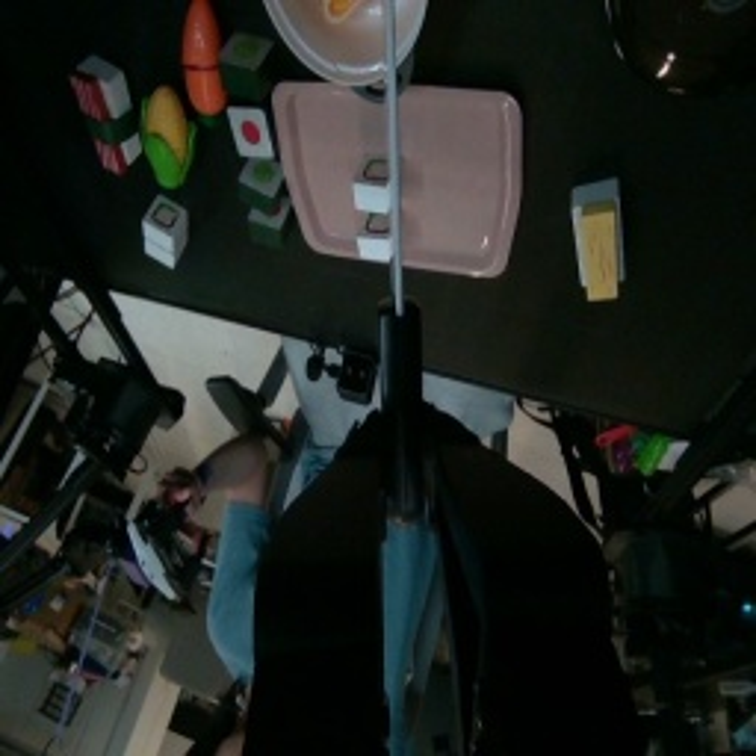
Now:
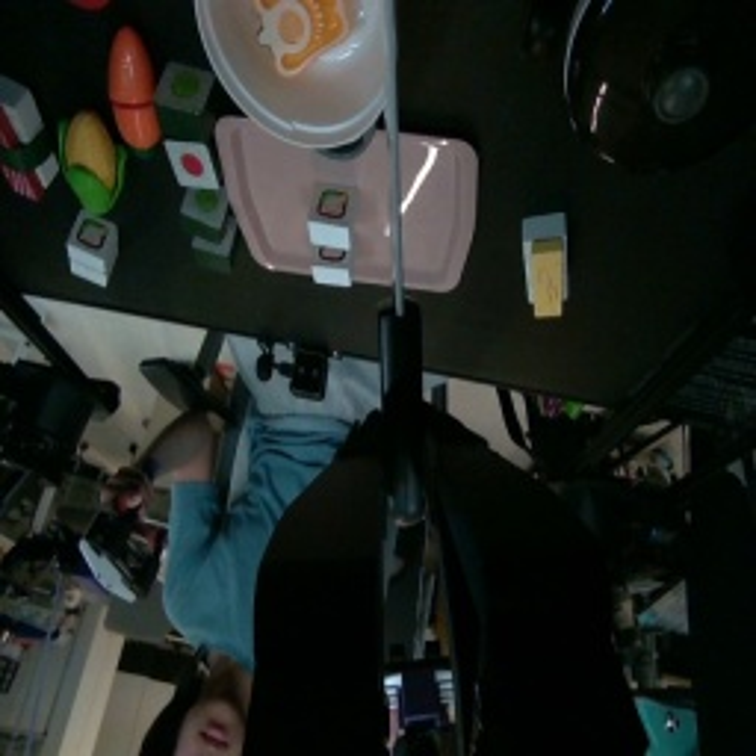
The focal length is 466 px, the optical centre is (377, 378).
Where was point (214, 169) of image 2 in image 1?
[270, 137]
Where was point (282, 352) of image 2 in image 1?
[332, 356]
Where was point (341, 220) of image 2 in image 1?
[385, 183]
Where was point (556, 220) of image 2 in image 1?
[609, 185]
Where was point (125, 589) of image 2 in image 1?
[166, 584]
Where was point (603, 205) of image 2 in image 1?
[661, 166]
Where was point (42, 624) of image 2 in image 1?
[106, 662]
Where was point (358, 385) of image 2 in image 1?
hidden
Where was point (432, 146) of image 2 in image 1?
[476, 102]
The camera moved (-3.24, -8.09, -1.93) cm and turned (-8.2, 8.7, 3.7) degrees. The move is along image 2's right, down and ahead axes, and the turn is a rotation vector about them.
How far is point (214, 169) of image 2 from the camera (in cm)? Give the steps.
Match in image 1: (270, 137)
Lens distortion: small, but non-square pixels can throw off triangulation
Depth by eye ≈ 39.6 cm
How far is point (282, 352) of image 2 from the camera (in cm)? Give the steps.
Match in image 1: (332, 356)
Lens distortion: small
Corrected for the turn = (332, 356) rotated by (8.2, -8.7, -3.7) degrees = (254, 292)
Shift in y = 292 - 352 = -60 px
Pixels from centre = 292 - 378 = -86 px
Depth = (focal length · move down - pixels from centre · move ahead) / shift = (466 · (-8.09) - (-86) · (-1.93)) / (-60) = (-3769.94 - 165.98) / (-60) = -3935.92 / (-60) = 65.6 cm
